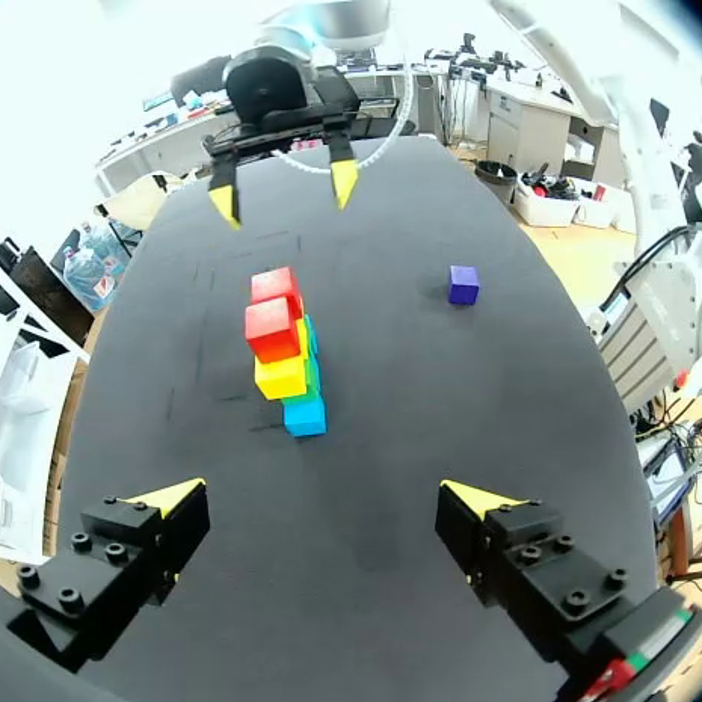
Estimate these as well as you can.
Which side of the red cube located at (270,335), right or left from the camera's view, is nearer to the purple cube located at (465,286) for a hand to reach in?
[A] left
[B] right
B
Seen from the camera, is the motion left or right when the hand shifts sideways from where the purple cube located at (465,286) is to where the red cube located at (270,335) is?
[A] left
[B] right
A
